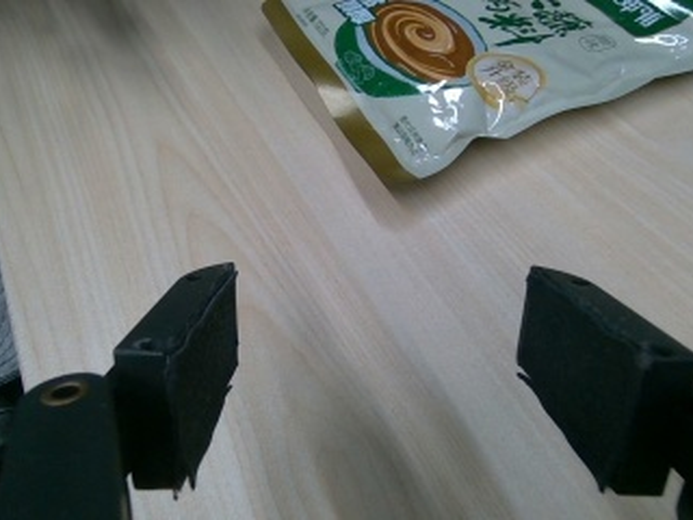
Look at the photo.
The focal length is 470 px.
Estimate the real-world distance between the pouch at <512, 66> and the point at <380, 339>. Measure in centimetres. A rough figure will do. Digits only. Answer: 12
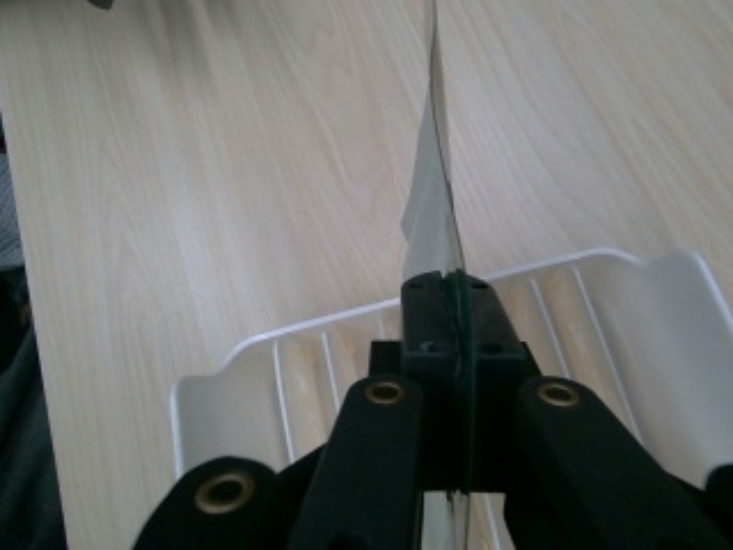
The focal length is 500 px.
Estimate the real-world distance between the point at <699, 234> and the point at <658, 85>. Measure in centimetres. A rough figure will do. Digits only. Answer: 11
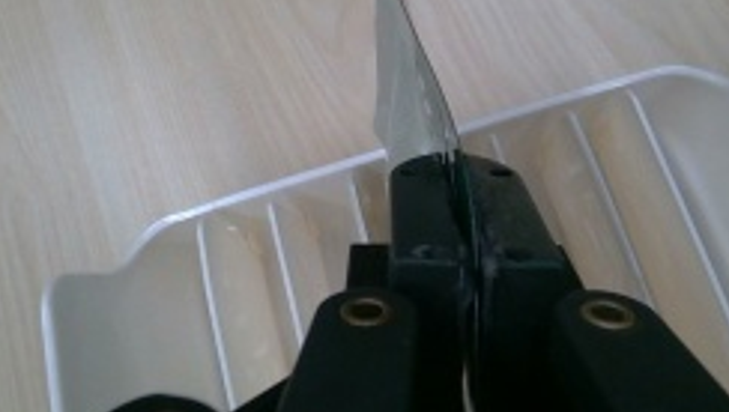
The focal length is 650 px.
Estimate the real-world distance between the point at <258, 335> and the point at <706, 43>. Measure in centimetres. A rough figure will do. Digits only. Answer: 23
